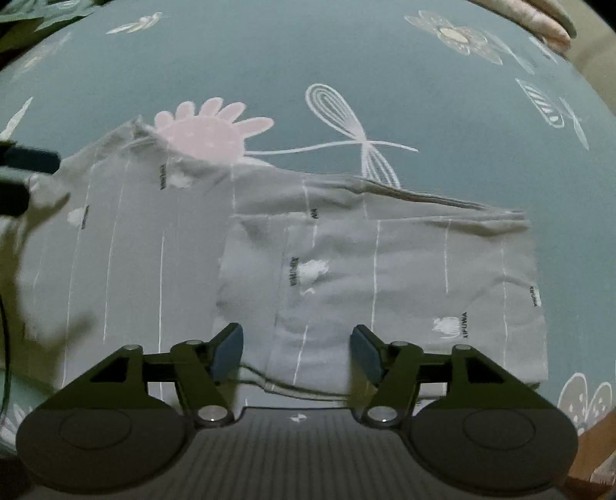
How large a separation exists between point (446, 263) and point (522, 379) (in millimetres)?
115

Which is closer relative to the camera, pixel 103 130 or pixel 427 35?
pixel 103 130

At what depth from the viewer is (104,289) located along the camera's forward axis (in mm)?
168

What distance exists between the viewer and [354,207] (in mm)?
190

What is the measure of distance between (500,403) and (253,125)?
236 millimetres

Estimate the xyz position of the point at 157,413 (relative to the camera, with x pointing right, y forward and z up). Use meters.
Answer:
(-0.032, 0.053, -0.034)

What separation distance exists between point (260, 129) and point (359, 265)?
0.135 m

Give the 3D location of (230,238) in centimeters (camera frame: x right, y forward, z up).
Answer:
(-4.4, 18.1, 1.7)

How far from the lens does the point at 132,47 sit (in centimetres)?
27.2

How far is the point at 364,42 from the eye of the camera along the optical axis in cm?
26.8

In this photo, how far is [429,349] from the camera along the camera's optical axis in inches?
6.43

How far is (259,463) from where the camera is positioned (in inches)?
1.59

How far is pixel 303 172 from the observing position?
7.83 inches

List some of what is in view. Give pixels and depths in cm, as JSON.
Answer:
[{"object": "grey garment", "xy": [346, 269], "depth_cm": 17.8}]

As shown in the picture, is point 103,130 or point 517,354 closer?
point 517,354

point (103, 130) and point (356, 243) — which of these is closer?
point (356, 243)

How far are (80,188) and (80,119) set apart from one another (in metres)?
0.122

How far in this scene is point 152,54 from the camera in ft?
0.849
